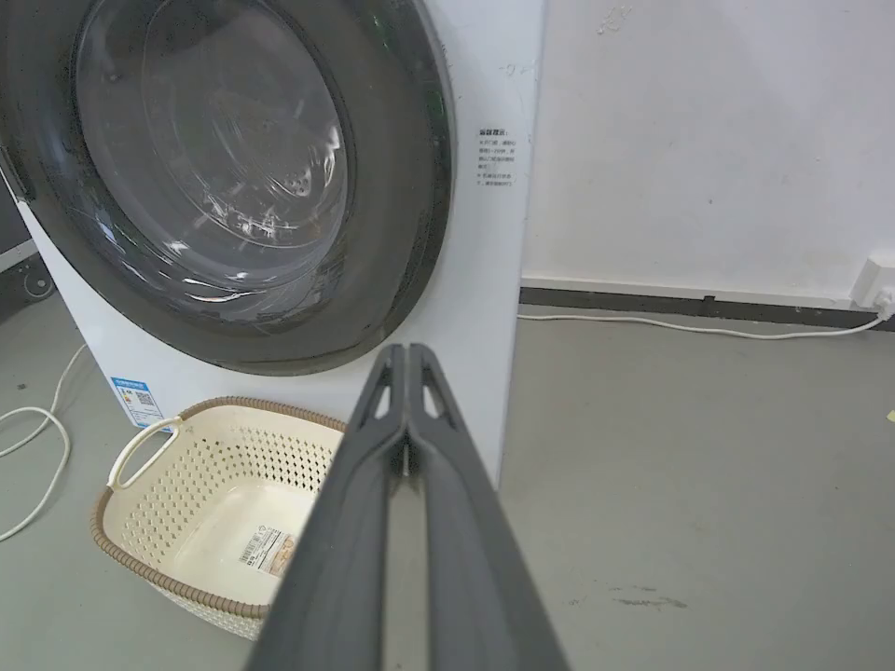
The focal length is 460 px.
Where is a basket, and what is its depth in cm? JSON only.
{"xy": [240, 406], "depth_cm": 63.1}
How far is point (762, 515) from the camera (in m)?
0.60
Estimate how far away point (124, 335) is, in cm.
64.2
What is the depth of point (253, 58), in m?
0.41
